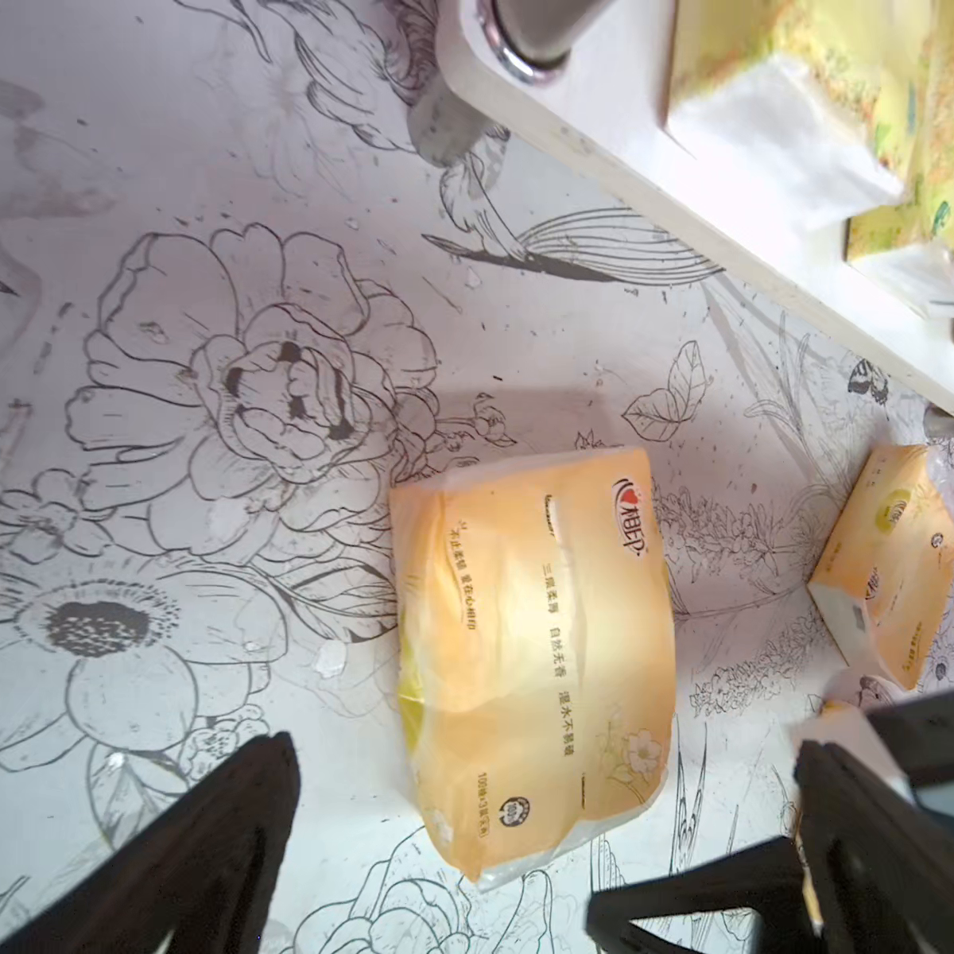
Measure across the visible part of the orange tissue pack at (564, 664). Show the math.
Physical span ≈ 10.0 cm
Opposite edges: (398, 688), (674, 649)
Span in the image = √((674 − 398)² + (688 − 649)²) = 279 px
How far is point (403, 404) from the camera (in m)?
0.198
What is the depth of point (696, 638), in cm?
29.1
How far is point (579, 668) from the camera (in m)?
0.185
